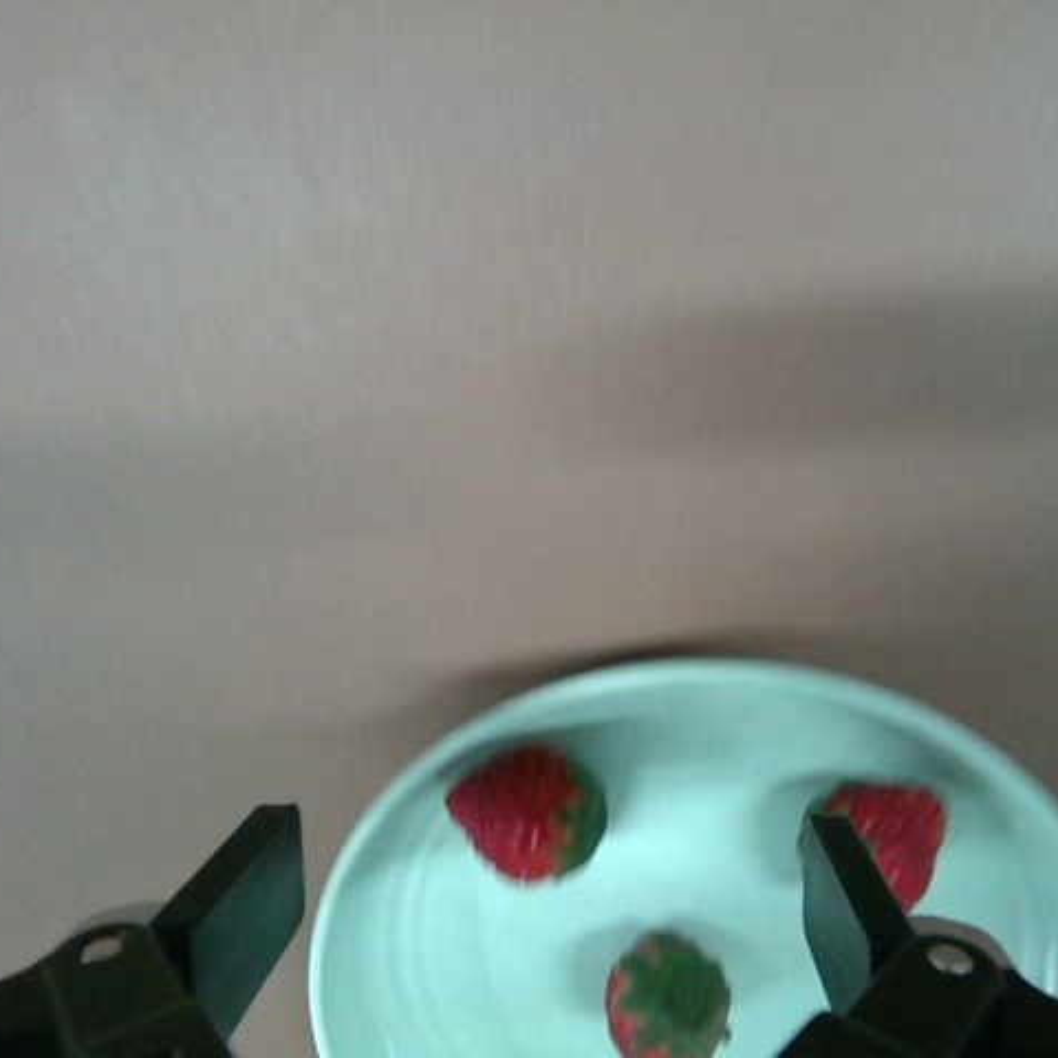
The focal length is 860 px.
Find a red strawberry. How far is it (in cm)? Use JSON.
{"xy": [530, 810], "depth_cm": 20.0}
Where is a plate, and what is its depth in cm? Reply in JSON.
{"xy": [441, 959], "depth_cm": 23.4}
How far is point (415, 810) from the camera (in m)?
0.206
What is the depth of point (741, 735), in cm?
21.0
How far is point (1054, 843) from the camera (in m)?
0.191
